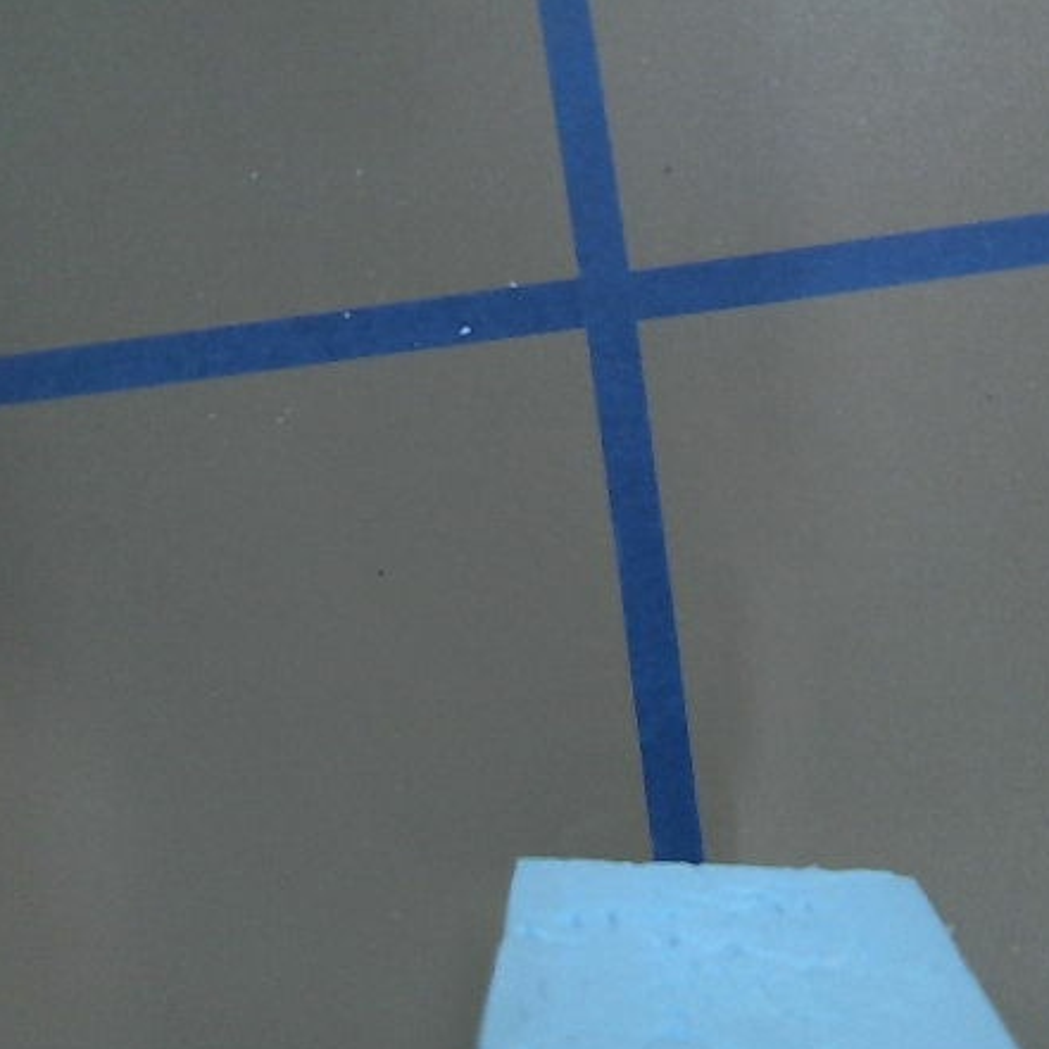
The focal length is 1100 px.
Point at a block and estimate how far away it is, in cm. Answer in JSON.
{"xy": [662, 971], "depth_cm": 12.4}
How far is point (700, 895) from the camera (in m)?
0.143
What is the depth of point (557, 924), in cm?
13.4
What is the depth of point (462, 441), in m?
0.216
